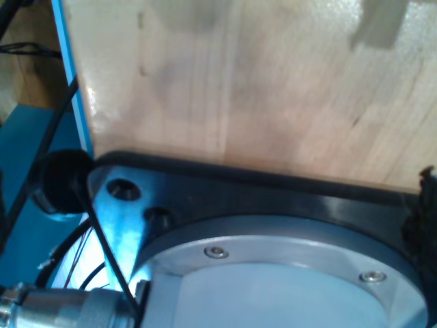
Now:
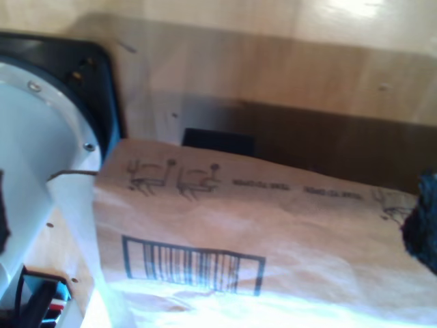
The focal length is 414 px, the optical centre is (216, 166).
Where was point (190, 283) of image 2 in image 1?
out of view
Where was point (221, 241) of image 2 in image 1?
out of view
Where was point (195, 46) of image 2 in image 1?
out of view
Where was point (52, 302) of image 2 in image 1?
out of view
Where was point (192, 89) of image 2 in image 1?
out of view
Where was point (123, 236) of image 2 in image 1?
out of view
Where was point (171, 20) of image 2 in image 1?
out of view
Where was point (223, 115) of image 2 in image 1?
out of view
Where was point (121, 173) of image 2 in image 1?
out of view
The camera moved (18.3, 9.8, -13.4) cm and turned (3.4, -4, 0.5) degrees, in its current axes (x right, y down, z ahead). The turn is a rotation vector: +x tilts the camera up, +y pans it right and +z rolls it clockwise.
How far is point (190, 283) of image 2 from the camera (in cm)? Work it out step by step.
Same point in image 1: out of view, so can't triangulate
Depth ≈ 23.1 cm
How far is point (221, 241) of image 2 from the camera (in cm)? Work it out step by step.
Same point in image 1: out of view, so can't triangulate
Depth ≈ 20.5 cm
